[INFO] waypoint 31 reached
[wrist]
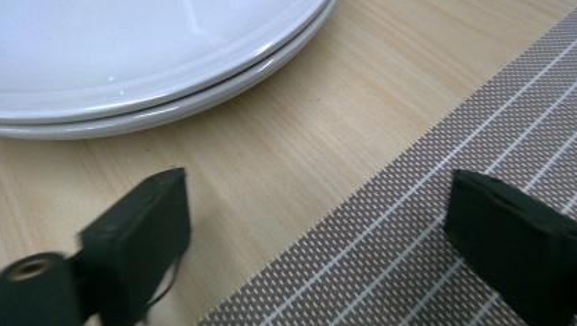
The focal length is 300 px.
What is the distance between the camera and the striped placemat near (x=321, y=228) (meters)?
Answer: 0.100 m
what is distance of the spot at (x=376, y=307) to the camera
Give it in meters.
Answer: 0.089 m
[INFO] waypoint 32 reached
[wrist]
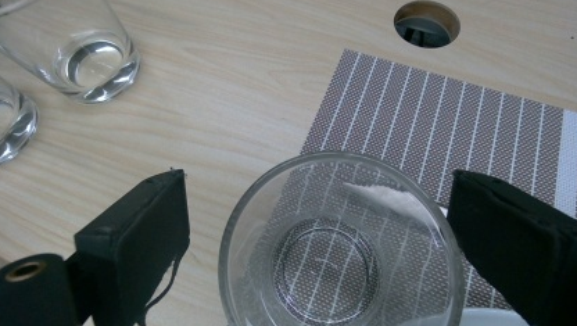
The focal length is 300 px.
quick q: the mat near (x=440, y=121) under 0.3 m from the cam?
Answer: yes
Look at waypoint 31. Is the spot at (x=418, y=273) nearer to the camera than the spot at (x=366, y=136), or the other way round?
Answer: the spot at (x=418, y=273)
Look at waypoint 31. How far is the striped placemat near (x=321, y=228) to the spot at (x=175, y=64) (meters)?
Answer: 0.091 m
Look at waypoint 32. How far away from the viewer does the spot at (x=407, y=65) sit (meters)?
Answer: 0.220 m
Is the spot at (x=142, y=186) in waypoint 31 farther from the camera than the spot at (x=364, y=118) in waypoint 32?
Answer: no
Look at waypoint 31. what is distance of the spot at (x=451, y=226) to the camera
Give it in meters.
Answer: 0.093 m
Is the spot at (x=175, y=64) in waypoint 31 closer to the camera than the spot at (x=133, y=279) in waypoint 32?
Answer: no
